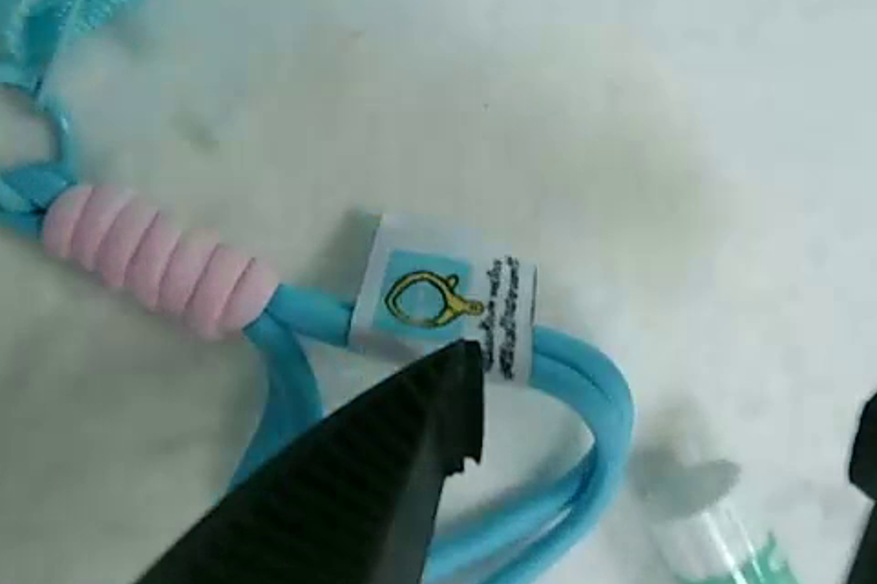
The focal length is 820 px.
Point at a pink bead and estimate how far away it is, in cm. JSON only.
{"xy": [154, 261], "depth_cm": 14.8}
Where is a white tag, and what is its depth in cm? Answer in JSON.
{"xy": [439, 300], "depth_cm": 16.2}
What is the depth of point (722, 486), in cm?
17.5
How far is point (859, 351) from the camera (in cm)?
20.0
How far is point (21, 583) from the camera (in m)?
0.147
